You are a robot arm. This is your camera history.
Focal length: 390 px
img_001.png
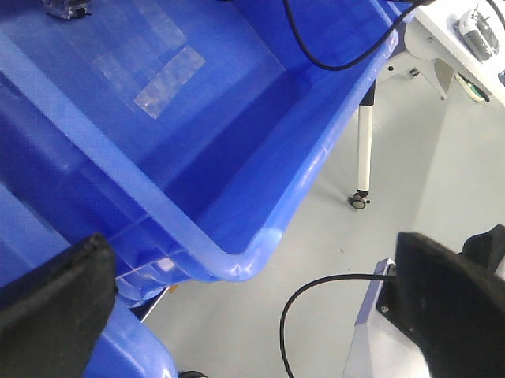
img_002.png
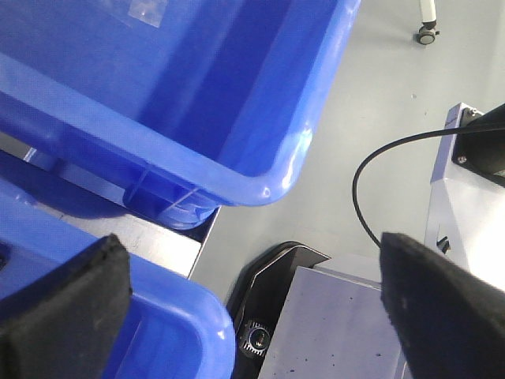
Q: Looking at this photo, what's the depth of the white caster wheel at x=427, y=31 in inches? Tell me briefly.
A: Estimated at 64.6 in.
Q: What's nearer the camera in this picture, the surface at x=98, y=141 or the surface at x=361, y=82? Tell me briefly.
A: Closer: the surface at x=98, y=141
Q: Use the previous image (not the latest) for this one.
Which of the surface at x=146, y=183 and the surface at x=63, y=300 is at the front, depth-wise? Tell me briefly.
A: The surface at x=63, y=300, it seems.
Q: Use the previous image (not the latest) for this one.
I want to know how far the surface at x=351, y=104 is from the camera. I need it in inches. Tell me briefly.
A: 14.6 in from the camera.
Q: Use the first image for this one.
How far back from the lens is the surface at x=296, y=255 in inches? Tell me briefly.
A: Its depth is about 61.5 in.
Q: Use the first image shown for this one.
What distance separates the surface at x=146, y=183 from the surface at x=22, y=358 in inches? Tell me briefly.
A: Somewhere around 5.2 in.
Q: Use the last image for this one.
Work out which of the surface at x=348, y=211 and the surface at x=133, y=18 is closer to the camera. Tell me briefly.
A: The surface at x=133, y=18 sits closer.
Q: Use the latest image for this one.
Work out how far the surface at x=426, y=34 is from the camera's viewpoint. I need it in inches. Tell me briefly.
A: 64.8 in, roughly.
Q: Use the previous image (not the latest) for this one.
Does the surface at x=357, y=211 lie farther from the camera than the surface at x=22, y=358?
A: yes
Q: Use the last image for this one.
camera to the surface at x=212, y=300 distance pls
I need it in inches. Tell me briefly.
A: I'd estimate 6.8 in.
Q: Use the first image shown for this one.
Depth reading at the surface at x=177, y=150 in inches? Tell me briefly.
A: Estimated at 17.0 in.
